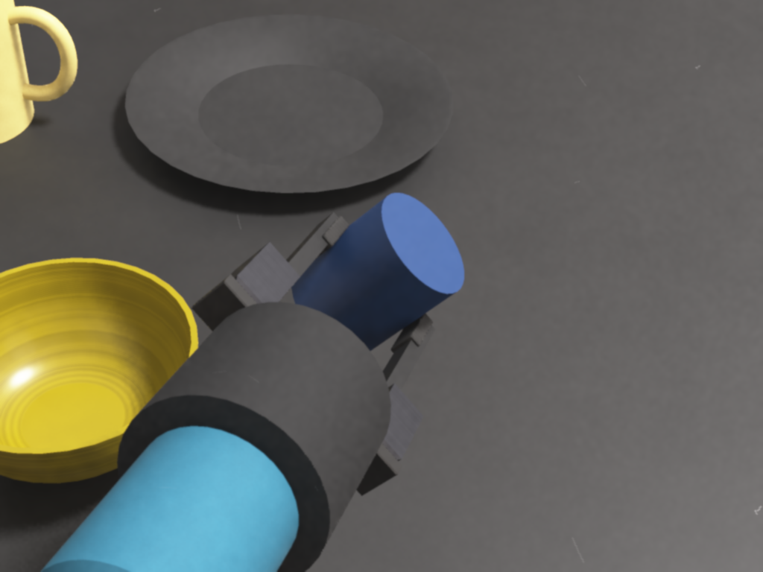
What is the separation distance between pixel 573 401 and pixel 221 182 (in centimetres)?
24.5

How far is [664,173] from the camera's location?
2.413 feet

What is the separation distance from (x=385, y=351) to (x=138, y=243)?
16.4 centimetres

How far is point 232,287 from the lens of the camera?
389mm

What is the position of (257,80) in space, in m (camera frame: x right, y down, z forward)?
(-0.085, -0.141, 0.790)

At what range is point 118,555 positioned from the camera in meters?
0.284

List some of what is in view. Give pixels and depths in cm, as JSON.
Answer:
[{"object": "mug", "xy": [16, 71], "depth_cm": 71.6}, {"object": "cylinder", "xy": [384, 270], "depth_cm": 44.9}]

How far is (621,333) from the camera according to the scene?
623 millimetres

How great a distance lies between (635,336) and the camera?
621mm

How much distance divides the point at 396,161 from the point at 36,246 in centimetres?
21.8

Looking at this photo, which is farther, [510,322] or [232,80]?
[232,80]

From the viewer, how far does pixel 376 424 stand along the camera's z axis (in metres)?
0.375

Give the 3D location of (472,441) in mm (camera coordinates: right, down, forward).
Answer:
(44, 76, 561)

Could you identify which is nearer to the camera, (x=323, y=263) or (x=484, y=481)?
(x=323, y=263)

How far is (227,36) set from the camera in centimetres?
81.2

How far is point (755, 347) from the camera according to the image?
2.030ft

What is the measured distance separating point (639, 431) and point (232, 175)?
0.932 ft
